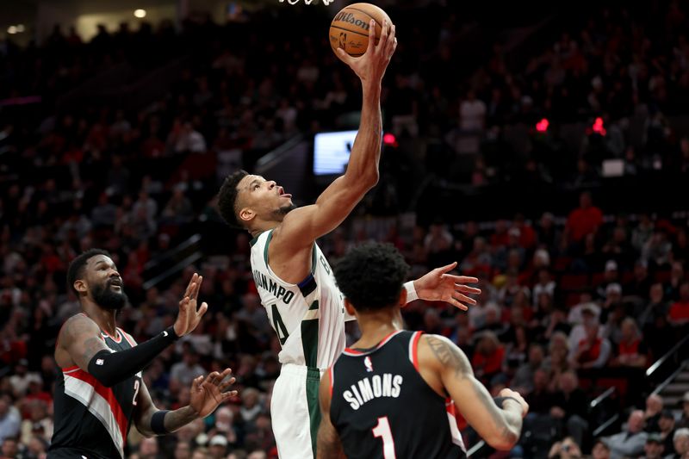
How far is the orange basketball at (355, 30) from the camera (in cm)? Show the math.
Edge pixels: (374, 4), (346, 52)
Real size ≈ 28.9 cm
Size in pixels = √((374 − 346)² + (52 − 4)²) = 56 px
Focal length ≈ 990 px
Distance from the camera = focal length × real size / size in pixels = 990 × 28.9 / 56 = 510.9 cm
